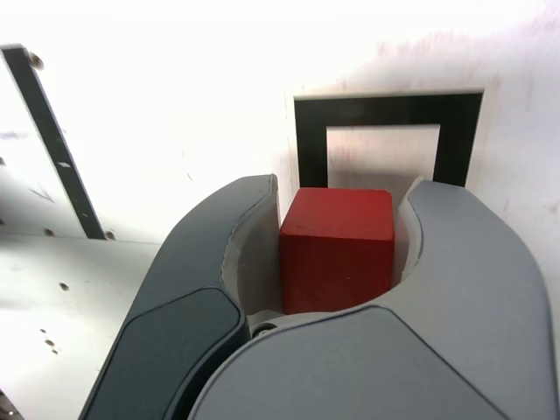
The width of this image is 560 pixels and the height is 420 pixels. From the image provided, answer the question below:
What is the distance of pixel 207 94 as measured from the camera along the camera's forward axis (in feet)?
0.669

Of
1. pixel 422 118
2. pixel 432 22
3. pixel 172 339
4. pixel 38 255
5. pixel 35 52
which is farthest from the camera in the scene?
pixel 38 255

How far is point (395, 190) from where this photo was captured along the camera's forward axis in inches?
8.19

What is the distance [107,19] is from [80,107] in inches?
2.48

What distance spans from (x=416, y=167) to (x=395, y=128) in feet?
0.090

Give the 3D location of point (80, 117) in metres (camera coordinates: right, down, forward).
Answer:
(-0.135, -0.064, 0.232)

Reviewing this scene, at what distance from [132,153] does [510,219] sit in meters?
0.246

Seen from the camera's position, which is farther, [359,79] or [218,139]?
[218,139]

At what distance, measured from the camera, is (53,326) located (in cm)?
37.9

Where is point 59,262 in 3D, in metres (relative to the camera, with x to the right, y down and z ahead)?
(-0.205, 0.049, 0.318)

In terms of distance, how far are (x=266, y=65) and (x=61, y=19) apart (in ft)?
0.416

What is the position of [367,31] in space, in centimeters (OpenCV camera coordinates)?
(4.5, -8.9, 16.9)

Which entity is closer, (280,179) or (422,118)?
(422,118)

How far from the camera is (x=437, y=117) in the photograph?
0.597 ft

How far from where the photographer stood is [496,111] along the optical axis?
174mm

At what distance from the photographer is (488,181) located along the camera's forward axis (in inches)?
7.58

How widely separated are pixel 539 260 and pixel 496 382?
20.5 centimetres

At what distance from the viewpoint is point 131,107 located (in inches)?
8.63

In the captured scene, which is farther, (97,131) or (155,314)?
(97,131)

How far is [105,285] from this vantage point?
0.320 m

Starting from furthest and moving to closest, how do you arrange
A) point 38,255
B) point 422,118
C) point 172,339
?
point 38,255 > point 422,118 > point 172,339

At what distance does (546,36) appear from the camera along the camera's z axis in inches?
6.07

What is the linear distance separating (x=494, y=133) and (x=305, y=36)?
0.367 feet
